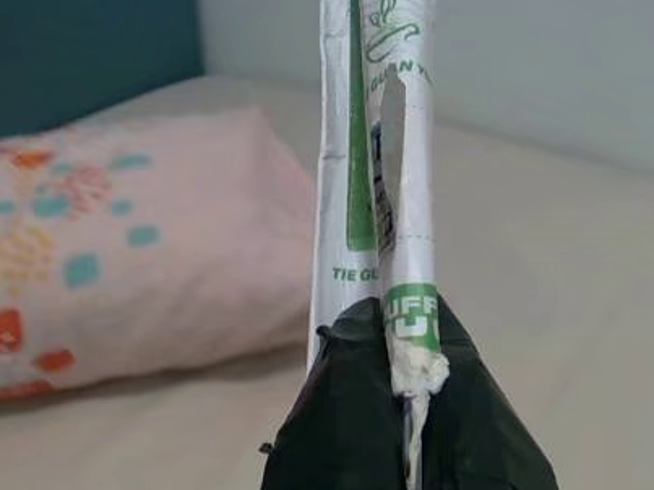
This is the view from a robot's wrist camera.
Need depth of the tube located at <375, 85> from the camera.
The distance between the lens and the tube located at <375, 85> is 11.9 cm.
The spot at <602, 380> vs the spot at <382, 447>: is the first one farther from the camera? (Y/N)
Y
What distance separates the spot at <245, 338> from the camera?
From the lens, the spot at <245, 338> is about 49.7 cm away.
